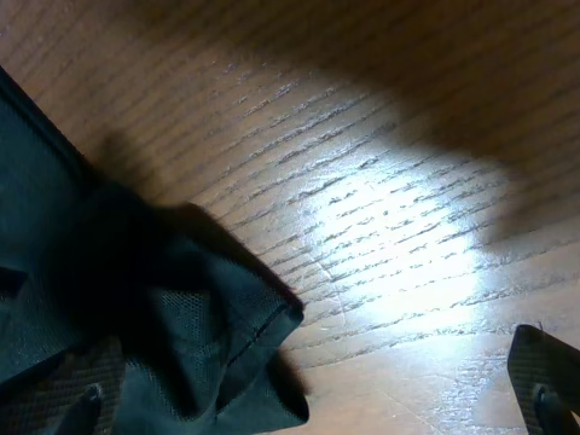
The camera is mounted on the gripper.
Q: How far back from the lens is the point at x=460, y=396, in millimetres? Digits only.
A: 140
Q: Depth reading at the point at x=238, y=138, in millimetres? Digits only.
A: 109
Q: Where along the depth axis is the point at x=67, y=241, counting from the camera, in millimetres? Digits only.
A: 119
